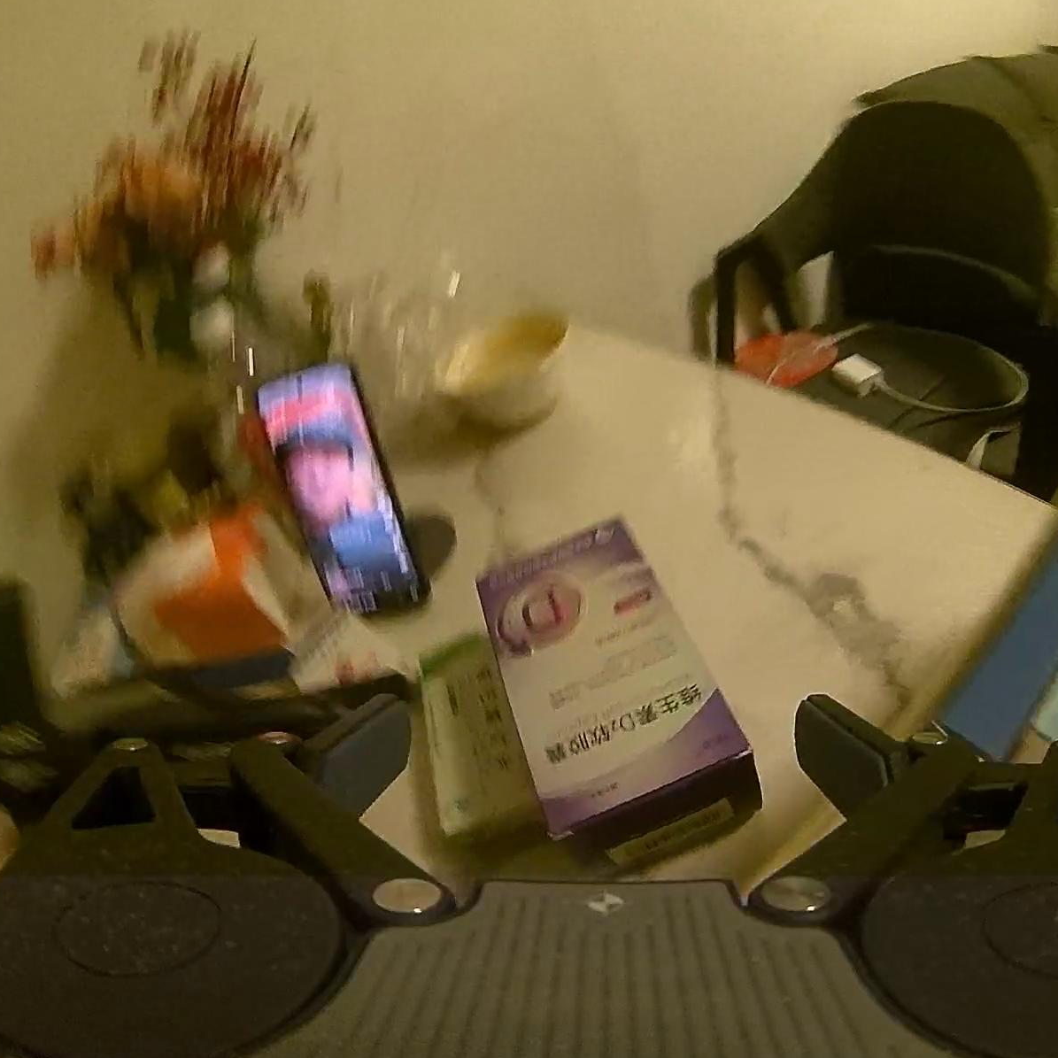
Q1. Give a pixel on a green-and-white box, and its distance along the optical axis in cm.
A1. 466,740, 29.3cm

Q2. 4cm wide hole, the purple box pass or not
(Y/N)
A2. N.

